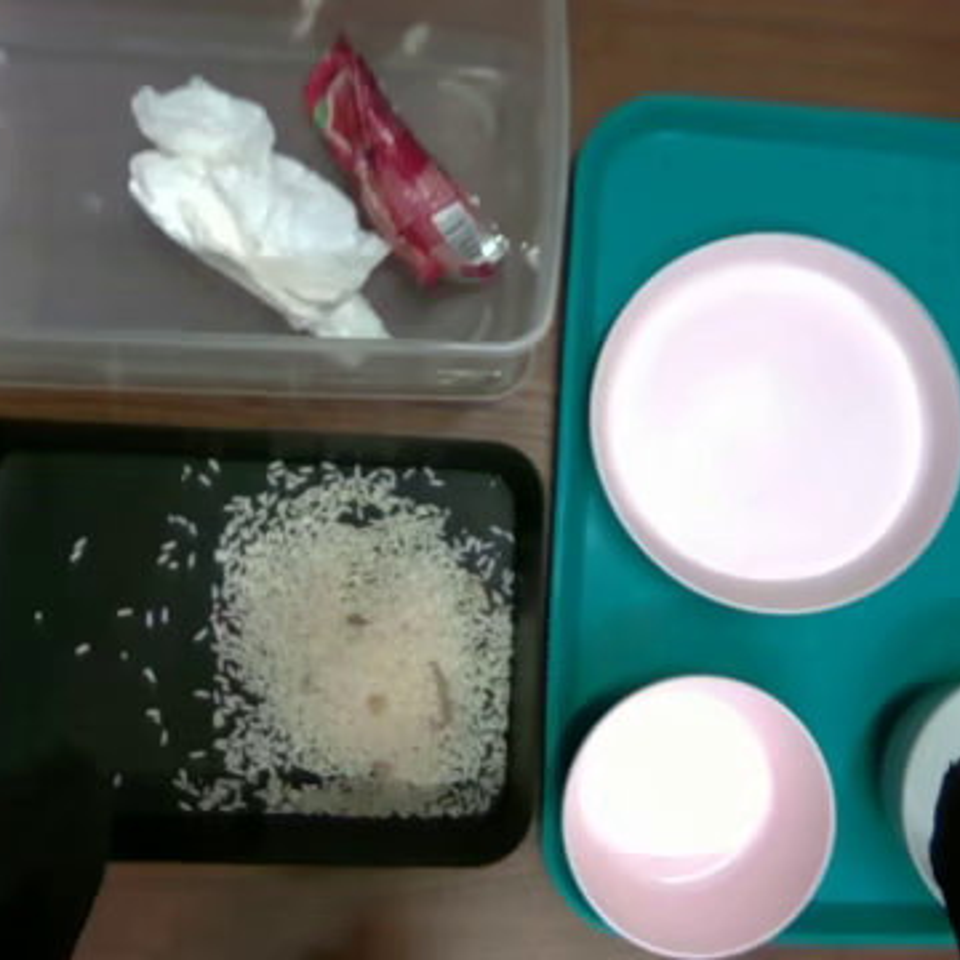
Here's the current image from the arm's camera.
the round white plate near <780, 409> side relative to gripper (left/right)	right
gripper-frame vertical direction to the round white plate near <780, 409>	down
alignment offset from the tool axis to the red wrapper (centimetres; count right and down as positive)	[-5, -1]
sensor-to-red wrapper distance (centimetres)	42
